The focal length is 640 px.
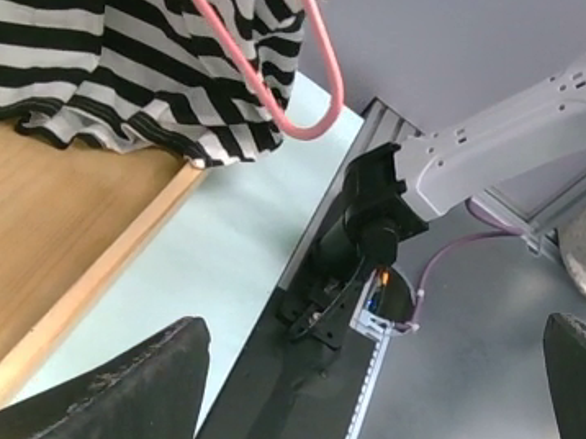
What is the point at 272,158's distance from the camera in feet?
2.42

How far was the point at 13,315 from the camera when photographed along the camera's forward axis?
0.50m

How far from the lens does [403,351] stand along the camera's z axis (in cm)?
65.8

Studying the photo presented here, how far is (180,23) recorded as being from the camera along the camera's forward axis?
0.57 metres

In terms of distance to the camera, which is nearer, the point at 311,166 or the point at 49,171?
the point at 49,171

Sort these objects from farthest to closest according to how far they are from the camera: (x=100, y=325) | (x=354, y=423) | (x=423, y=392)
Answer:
(x=423, y=392) → (x=354, y=423) → (x=100, y=325)

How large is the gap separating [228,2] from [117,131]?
0.556 ft

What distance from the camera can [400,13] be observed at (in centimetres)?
81.3

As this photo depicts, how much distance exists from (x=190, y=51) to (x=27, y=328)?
0.895ft

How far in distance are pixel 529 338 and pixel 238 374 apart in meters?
0.40

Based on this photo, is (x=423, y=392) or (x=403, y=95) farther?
(x=403, y=95)

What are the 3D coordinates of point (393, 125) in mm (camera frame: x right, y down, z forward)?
(142, -131, 892)

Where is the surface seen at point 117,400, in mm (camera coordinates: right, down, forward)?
(-27, 28, 101)

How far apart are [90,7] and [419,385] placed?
0.47 meters

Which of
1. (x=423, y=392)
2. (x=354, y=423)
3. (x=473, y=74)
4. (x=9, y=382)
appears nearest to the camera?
(x=9, y=382)

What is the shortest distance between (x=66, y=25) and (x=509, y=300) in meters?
0.58

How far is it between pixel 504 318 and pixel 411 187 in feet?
1.03

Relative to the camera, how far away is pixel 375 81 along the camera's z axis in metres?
0.89

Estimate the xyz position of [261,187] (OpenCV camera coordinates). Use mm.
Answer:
(-32, -34, 702)

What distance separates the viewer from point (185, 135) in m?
0.62

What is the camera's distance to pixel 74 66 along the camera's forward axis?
608 mm

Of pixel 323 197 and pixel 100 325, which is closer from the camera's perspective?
pixel 100 325

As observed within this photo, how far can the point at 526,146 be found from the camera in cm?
49.9
